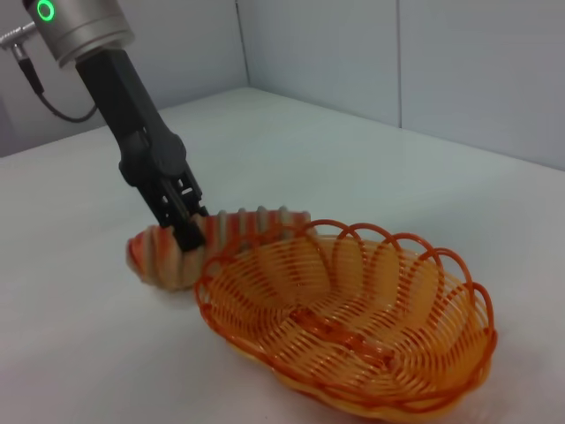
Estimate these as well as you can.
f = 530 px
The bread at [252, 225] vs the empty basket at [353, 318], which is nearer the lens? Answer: the empty basket
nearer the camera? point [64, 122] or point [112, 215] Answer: point [112, 215]
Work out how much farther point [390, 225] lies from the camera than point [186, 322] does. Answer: 8.2 cm
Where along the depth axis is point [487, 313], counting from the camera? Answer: 28.9 cm
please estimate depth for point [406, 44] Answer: 62.2 cm
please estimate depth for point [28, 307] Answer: 42.8 cm
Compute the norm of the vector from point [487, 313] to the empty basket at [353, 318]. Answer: 8.5 cm
